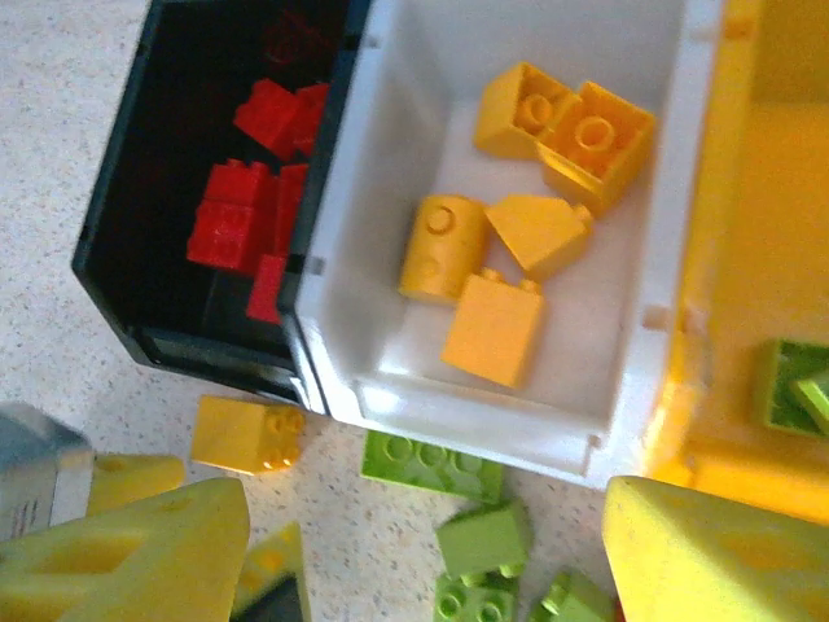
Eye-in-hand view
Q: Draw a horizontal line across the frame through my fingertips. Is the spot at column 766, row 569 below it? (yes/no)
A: yes
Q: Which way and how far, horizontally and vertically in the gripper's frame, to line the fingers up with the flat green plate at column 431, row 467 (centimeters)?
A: 0.5 centimeters to the right, 8.5 centimeters down
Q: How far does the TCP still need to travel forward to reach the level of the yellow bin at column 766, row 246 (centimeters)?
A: 12.7 centimeters
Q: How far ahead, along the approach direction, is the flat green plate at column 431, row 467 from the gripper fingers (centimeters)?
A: 10.1 centimeters
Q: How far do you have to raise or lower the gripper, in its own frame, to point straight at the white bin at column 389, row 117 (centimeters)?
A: 5.4 centimeters up
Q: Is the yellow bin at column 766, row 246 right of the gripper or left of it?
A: right
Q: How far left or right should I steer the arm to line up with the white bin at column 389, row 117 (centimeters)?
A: 1.3 centimeters to the left
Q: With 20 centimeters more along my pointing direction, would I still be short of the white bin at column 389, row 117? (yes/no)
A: no
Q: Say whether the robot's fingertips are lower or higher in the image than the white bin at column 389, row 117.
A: lower
